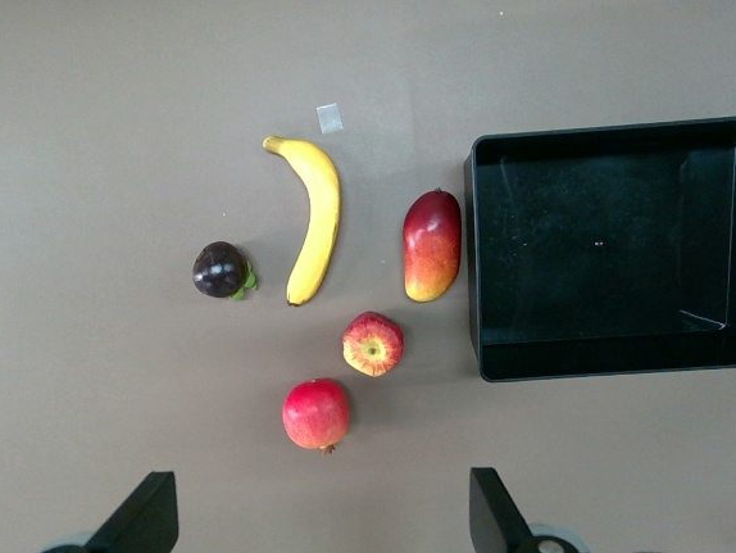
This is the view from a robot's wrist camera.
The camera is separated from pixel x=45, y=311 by 59.9 cm.
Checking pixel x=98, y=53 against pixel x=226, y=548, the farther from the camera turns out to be pixel x=226, y=548.
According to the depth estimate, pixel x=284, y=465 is 62.5 cm from the camera.
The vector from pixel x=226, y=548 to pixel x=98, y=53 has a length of 63.0 cm.
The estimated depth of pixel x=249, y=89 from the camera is 55.8 cm.
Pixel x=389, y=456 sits 62.0 cm from the camera.
